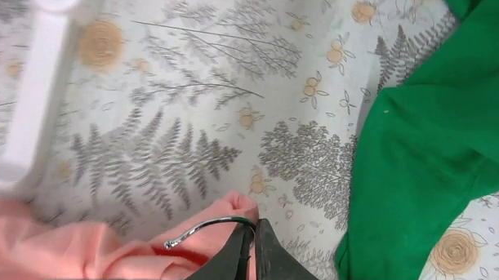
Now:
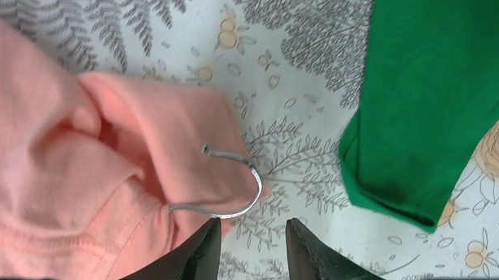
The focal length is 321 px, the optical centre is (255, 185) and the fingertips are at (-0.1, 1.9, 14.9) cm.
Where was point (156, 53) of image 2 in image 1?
[209, 197]
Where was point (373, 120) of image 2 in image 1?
[357, 238]
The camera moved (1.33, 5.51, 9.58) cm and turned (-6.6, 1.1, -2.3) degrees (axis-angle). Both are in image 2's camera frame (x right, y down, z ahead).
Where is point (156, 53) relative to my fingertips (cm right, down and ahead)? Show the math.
Match in image 1: (209, 197)
Lens distortion: small
Corrected for the turn = (209, 197) rotated by (6.6, -1.1, 2.3) degrees = (203, 158)
Parallax in y = 158 - 53 = 105 px
Pixels from centre = 158 - 185 = -27 px
Depth = (focal length × move down - pixels from centre × move ahead) / parallax = (321 × 5.51 - (-27) × 9.58) / 105 = (1768.71 - (-258.66)) / 105 = 2027.37 / 105 = 19.3 cm
Right of the camera = (x - centre x) × depth / focal length = (156 - 255) × 19.3 / 321 = -6.0 cm
Down from the camera = (y - centre y) × depth / focal length = (53 - 185) × 19.3 / 321 = -7.9 cm
From the fingertips = (right, down, depth) - fingertips = (-6.0, -7.9, 19.3) - (-0.1, 1.9, 14.9) = (-5.9, -9.8, 4.4) cm
Would closing now pinch that exact spot? no
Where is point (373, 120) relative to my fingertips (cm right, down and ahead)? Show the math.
Match in image 1: (357, 238)
Lens distortion: small
Corrected for the turn = (357, 238) rotated by (6.6, -1.1, 2.3) degrees = (348, 204)
Parallax in y = 204 - 120 = 84 px
Pixels from centre = 204 - 185 = 19 px
Depth = (focal length × move down - pixels from centre × move ahead) / parallax = (321 × 5.51 - 19 × 9.58) / 84 = (1768.71 - 182.02) / 84 = 1586.69 / 84 = 18.9 cm
Right of the camera = (x - centre x) × depth / focal length = (373 - 255) × 18.9 / 321 = 6.9 cm
Down from the camera = (y - centre y) × depth / focal length = (120 - 185) × 18.9 / 321 = -3.8 cm
From the fingertips = (right, down, depth) - fingertips = (6.9, -3.8, 18.9) - (-0.1, 1.9, 14.9) = (7.0, -5.7, 4.0) cm
Would closing now pinch that exact spot? no
